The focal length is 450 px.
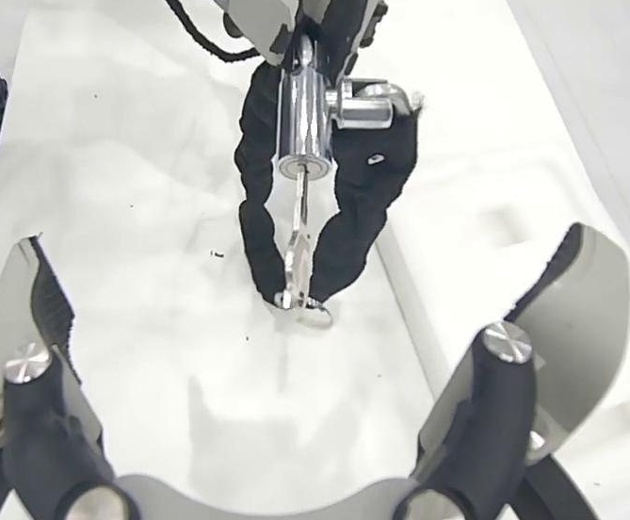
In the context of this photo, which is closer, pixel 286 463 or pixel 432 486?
pixel 432 486

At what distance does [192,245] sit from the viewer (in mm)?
396

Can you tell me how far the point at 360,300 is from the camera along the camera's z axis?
400 millimetres

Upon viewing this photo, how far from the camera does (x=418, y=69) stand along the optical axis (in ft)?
1.67

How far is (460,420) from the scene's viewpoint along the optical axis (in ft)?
0.25

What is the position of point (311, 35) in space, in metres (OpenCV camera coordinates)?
(-0.002, -0.085, 0.161)

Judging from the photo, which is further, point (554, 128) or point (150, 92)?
point (554, 128)

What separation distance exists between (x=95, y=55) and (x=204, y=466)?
42.6 centimetres

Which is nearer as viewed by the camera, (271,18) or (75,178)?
(271,18)

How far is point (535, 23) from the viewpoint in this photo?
1449 mm

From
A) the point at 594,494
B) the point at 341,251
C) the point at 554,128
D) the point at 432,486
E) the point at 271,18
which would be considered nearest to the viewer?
the point at 432,486

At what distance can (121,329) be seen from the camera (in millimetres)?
363

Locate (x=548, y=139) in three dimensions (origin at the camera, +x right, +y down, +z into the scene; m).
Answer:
(0.252, -0.131, 0.489)

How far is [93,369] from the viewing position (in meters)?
0.35

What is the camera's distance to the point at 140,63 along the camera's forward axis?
45.9cm

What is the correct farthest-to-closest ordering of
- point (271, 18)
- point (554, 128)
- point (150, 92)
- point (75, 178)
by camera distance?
point (554, 128), point (150, 92), point (75, 178), point (271, 18)

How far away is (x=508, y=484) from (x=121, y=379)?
0.34 metres

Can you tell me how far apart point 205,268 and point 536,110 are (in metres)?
0.41

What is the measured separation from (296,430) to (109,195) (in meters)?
0.26

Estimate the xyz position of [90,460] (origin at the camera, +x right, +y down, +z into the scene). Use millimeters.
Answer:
(-34, 30, 68)

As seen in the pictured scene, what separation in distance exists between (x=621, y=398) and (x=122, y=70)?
1.820 ft

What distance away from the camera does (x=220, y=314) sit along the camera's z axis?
37.8cm

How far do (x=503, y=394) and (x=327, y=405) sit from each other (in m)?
0.31
